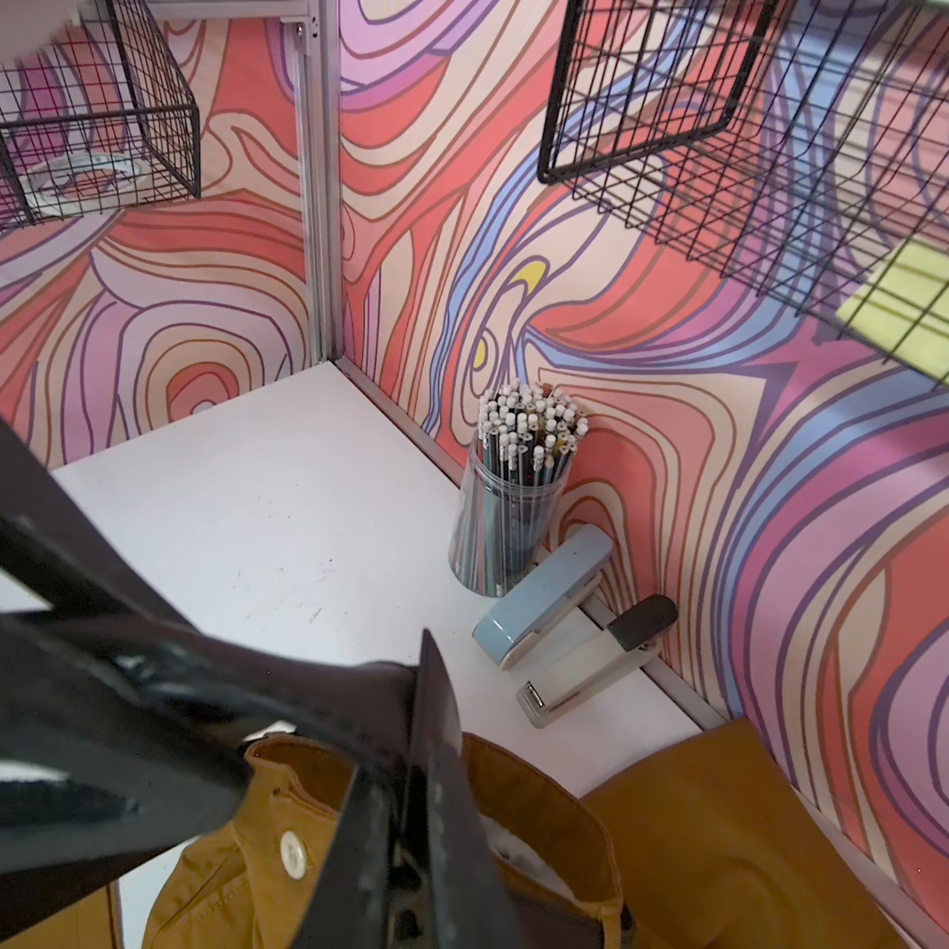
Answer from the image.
Query: Swiping the grey stapler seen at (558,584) away from the gripper: right or left, from the camera's view?
(A) right
(B) left
Result: (A) right
Query: From the camera's view, to which side is the gripper displaced from the grey stapler, right or left?
(A) right
(B) left
Result: (B) left
